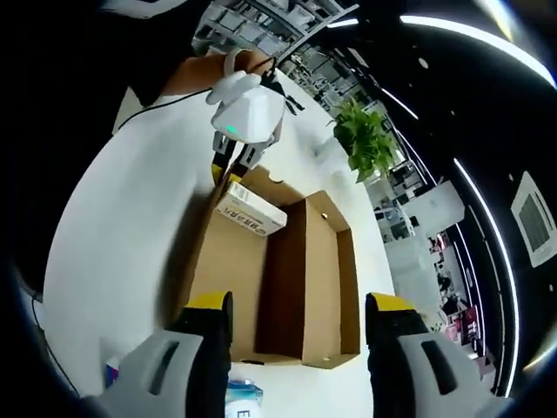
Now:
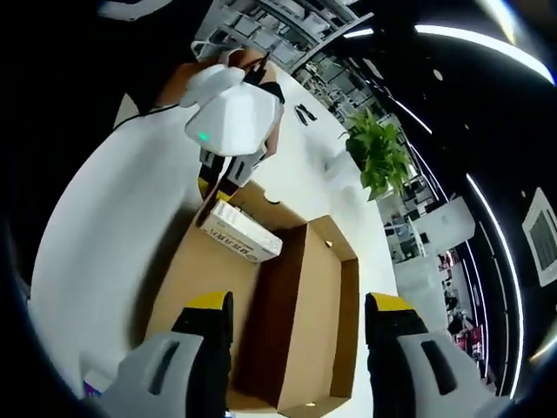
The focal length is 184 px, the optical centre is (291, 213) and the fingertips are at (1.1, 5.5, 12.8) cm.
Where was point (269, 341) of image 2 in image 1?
[280, 304]
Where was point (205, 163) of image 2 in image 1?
[219, 150]
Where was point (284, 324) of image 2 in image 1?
[294, 288]
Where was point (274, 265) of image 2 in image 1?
[280, 236]
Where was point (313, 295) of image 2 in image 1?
[315, 262]
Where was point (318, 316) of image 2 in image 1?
[320, 282]
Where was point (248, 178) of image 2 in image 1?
[258, 161]
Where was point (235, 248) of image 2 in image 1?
[246, 224]
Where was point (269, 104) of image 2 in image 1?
[279, 102]
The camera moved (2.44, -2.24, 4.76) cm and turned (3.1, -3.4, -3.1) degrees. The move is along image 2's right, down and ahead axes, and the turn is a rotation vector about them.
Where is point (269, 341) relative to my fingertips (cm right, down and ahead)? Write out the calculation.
In image 1: (280, 304)
Lens distortion: too large to triangulate
Depth by eye: about 20.0 cm
Right of the camera: about -2.9 cm
Down from the camera: about 17.0 cm
Offset = (right, down, depth) - fingertips = (-2.9, 17.0, 20.0) - (1.1, 5.5, 12.8) = (-4.0, 11.5, 7.2) cm
Is that point where the fingertips would close? no
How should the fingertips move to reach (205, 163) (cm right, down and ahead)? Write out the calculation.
In image 1: (219, 150)
Lens distortion: small
Corrected for the turn = (219, 150) rotated by (-3.1, 3.4, 3.1) degrees = (236, 159)
Shift in x = 236 - 205 = 31 px
Pixels from centre = 236 - 291 = -55 px
Depth = (focal length * move right - pixels from centre * move ahead) / shift = (184 * 2.44 - (-55) * 4.76) / 31 = (448.96 - (-261.8)) / 31 = 710.76 / 31 = 22.9 cm
Right of the camera: about -11.8 cm
Down from the camera: about -7.0 cm
Offset = (right, down, depth) - fingertips = (-11.8, -7.0, 22.9) - (1.1, 5.5, 12.8) = (-12.9, -12.5, 10.1) cm
Is that point where the fingertips would close? no
